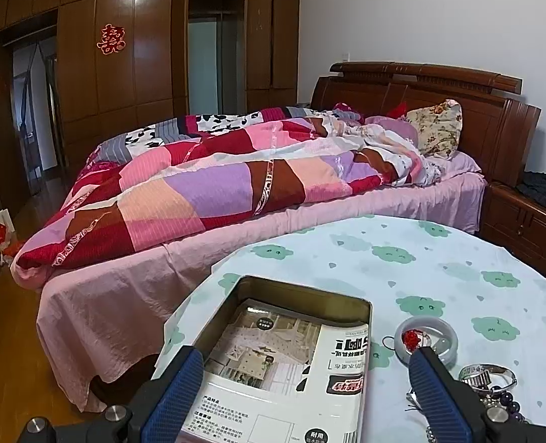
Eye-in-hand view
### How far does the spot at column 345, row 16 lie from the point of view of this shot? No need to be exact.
8ft.

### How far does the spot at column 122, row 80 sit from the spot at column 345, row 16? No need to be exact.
7ft.

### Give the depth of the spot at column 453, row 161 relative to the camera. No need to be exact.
5ft.

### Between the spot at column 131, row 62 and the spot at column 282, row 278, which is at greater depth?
The spot at column 131, row 62.

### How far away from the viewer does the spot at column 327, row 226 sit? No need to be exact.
2ft.

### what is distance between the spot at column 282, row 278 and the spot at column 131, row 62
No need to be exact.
10ft.

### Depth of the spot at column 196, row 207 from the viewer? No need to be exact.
3ft.

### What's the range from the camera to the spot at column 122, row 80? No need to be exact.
9ft.

